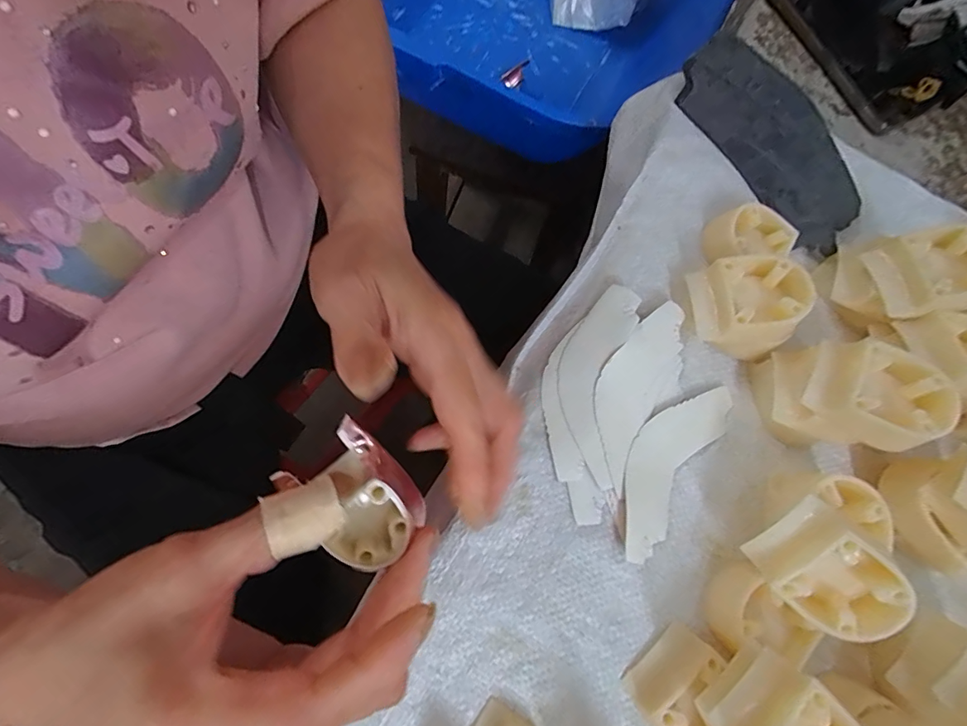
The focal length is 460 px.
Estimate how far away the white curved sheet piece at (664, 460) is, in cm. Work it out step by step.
Endpoints: (725, 386), (627, 560)
Real size: about 11.6 cm
Apparent size = sqrt((725 - 627)^2 + (560 - 386)^2) = 200 px
Depth = focal length * real size / apparent size = 460 * 11.6 / 200 = 26.7 cm
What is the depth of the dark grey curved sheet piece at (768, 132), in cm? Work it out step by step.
Endpoints: (697, 52), (848, 226)
Real size: about 16.2 cm
Apparent size = sqrt((848 - 697)^2 + (226 - 52)^2) = 230 px
Depth = focal length * real size / apparent size = 460 * 16.2 / 230 = 32.4 cm
